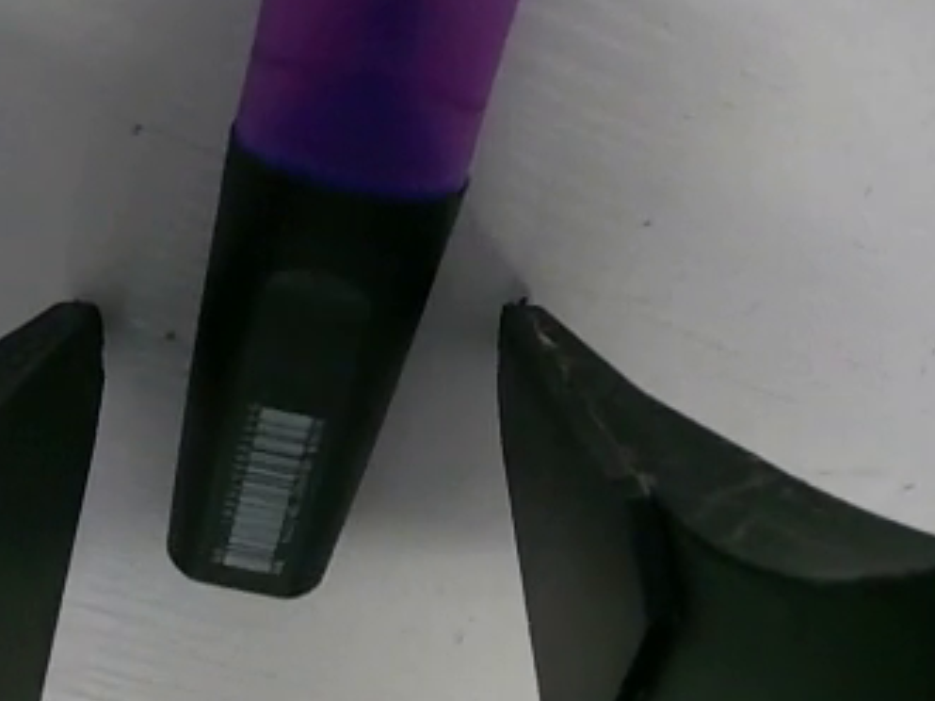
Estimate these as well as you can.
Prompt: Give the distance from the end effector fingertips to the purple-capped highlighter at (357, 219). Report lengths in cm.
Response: Around 3.4cm

